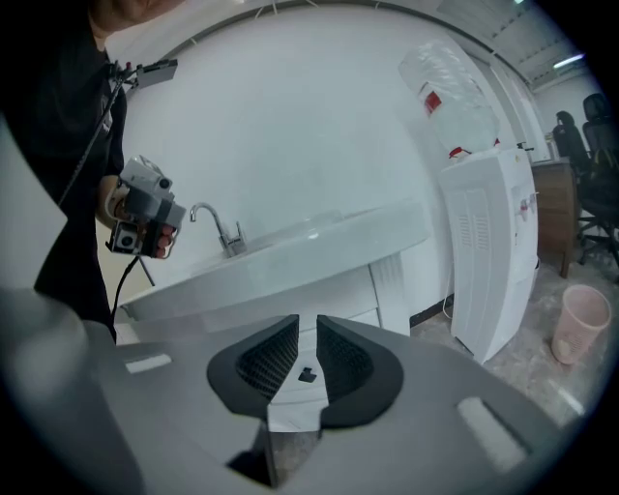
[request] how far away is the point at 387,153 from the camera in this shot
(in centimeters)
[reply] It's 57.7 centimeters away.
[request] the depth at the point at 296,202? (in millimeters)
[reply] It's about 636 millimeters away.
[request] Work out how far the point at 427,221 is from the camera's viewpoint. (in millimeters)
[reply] About 615 millimeters.
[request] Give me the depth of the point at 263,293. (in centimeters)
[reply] Somewhere near 14.6 centimeters.
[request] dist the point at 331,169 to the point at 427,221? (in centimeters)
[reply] Approximately 54.5 centimeters.
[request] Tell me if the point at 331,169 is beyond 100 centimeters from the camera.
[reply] no
